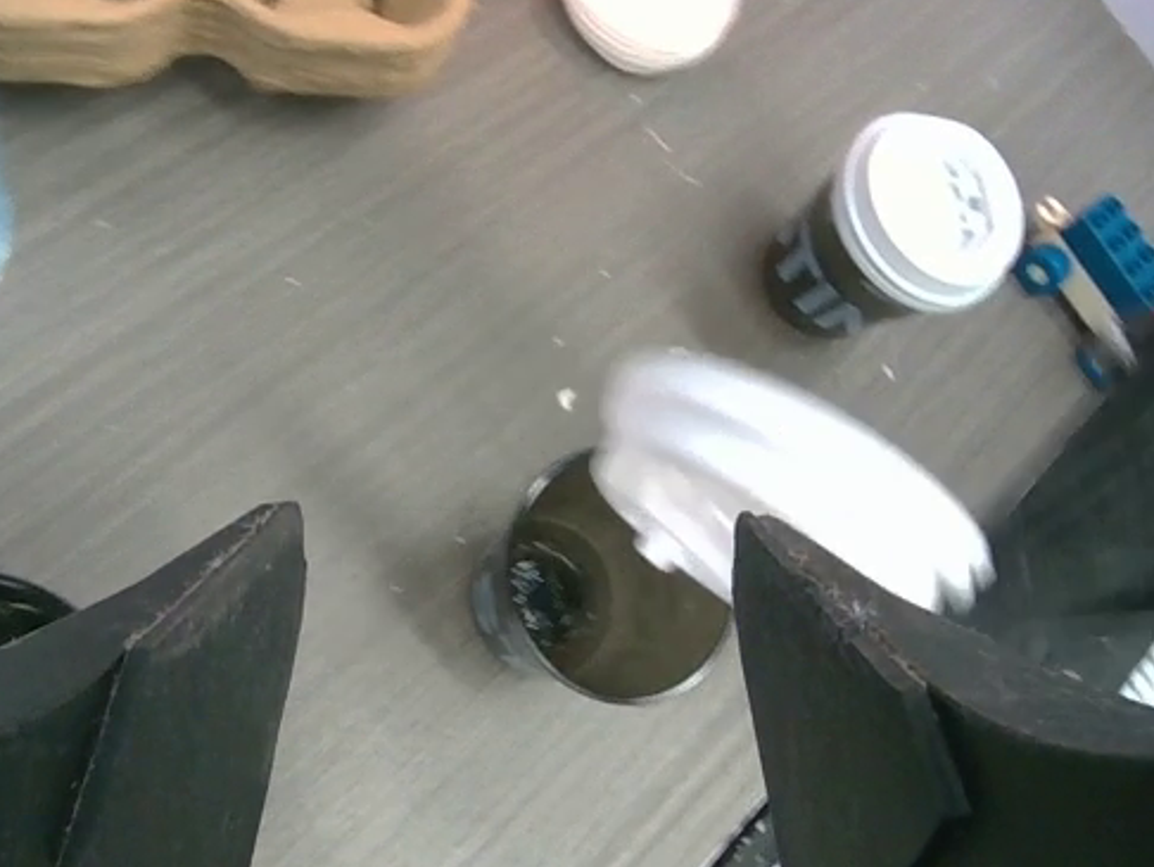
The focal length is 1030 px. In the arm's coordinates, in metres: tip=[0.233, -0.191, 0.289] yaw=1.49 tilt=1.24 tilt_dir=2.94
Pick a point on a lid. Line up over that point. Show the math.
Lid: at (723, 445)
Spot straight below the gripper: (285, 676)
Gap right in the image ≈ 0.052 m
Gap up in the image ≈ 0.026 m
Image right, in the arm's axes = (cos(yaw), sin(yaw)) = (cos(1.49), sin(1.49)) = (0.081, 0.997)
Image up, in the arm's axes = (-sin(yaw), cos(yaw)) = (-0.997, 0.081)
Move = gap right × image right + gap up × image up = 0.052 × (0.081, 0.997) + 0.026 × (-0.997, 0.081) = (-0.022, 0.054) m
Goal = tip + move = (0.233, -0.191) + (-0.022, 0.054) = (0.211, -0.137) m
Distance to move = √((-0.022)² + 0.054²) = 0.058 m
Lined up already (within 0.02 m)? 0.058 ≥ 0.02, so no
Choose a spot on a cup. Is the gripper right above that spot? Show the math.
Cup: at (898, 248)
Spot straight below the gripper: (285, 676)
Gap right in the image ≈ 0.224 m
Gap up in the image ≈ 0.171 m
Image right, in the arm's axes = (cos(yaw), sin(yaw)) = (cos(1.49), sin(1.49)) = (0.081, 0.997)
Image up, in the arm's axes = (-sin(yaw), cos(yaw)) = (-0.997, 0.081)
Move = gap right × image right + gap up × image up = 0.224 × (0.081, 0.997) + 0.171 × (-0.997, 0.081) = (-0.152, 0.237) m
Goal = tip + move = (0.233, -0.191) + (-0.152, 0.237) = (0.081, 0.046) m
Distance to move = √((-0.152)² + 0.237²) = 0.282 m
Lined up (within 0.02 m)? 0.282 ≥ 0.02, so no
